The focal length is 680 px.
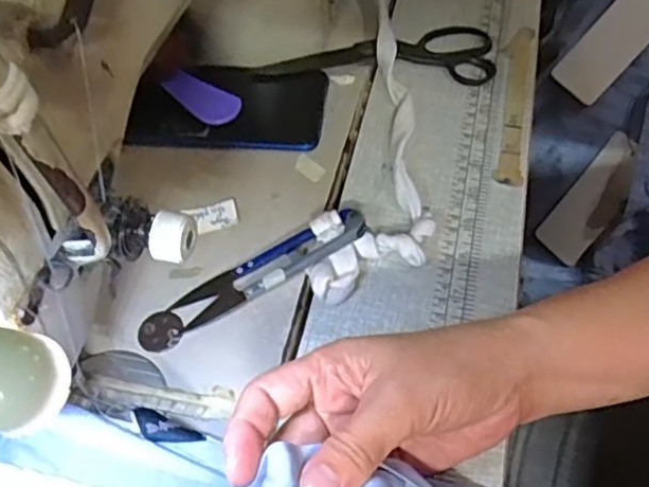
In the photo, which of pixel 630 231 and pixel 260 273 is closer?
pixel 260 273

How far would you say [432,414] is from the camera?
26.6 centimetres

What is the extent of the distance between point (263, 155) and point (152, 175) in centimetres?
7.2

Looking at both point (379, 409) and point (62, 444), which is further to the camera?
point (62, 444)

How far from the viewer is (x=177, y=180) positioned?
440mm

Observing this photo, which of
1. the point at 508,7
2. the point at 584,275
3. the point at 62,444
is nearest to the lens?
the point at 62,444

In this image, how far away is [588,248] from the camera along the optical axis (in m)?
0.60

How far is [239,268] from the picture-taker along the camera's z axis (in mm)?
387

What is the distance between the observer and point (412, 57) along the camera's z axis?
1.613ft

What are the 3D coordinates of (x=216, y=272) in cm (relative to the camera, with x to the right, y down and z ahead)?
(-6.2, 1.7, 39.4)

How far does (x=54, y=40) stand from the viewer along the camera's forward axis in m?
0.20

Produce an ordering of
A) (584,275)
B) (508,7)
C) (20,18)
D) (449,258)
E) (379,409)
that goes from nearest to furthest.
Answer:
(20,18), (379,409), (449,258), (508,7), (584,275)

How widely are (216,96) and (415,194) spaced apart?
0.16 meters

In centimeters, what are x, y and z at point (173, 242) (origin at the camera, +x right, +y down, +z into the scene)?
(-5.7, 0.0, 25.6)

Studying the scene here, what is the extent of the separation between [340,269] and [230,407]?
3.75 inches

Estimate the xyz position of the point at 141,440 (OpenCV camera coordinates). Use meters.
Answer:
(-0.083, 0.090, 0.311)

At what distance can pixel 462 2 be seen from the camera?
54.0cm

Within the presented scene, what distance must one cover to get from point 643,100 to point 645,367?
0.33 metres

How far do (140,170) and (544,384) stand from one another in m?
0.28

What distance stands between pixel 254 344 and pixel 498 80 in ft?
0.85

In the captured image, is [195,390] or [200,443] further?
[195,390]

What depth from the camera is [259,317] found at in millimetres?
376

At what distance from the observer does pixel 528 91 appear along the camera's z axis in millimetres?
473
